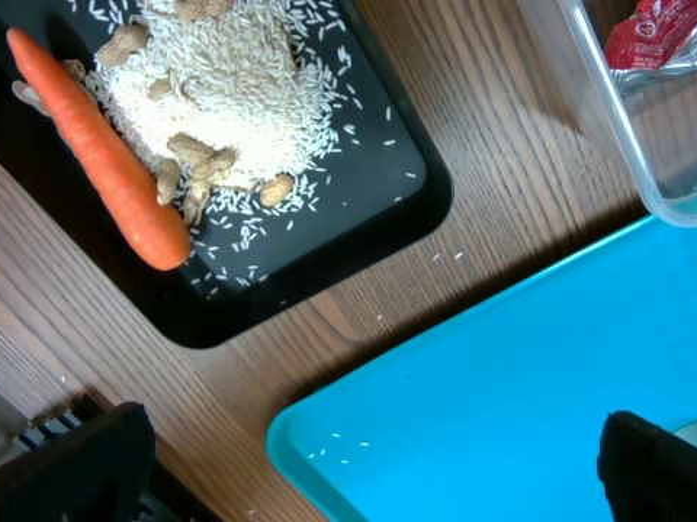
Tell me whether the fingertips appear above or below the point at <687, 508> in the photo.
The fingertips appear above the point at <687, 508> in the photo.
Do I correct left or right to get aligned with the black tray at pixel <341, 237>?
Left, I think.
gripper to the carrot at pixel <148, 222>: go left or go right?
Looks like left.
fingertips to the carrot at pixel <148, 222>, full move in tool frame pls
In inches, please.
The hand-frame displacement from the fingertips to the carrot at pixel <148, 222> is 4.9 in left, 0.8 in down and 6.6 in forward.
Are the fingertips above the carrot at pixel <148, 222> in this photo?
No.
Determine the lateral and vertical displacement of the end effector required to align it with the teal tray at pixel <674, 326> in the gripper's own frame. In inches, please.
The sideways and vertical offset from the gripper's axis to the teal tray at pixel <674, 326> is 7.8 in right and 4.1 in down.
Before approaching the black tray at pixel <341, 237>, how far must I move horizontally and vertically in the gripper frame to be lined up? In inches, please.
The gripper should go 0.8 in left and 1.6 in down.
